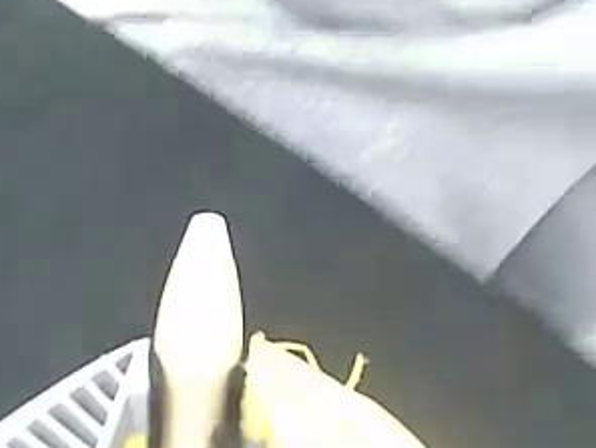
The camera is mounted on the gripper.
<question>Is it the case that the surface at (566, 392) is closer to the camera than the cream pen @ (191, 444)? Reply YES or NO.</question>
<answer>NO</answer>
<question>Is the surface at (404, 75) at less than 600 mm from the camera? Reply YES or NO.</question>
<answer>YES</answer>
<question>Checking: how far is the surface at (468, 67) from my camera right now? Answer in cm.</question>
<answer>about 42.7 cm</answer>
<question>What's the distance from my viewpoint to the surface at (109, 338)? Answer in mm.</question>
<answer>about 369 mm</answer>
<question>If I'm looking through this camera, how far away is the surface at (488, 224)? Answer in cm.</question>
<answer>about 52.4 cm</answer>
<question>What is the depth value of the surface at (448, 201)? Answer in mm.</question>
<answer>about 510 mm</answer>
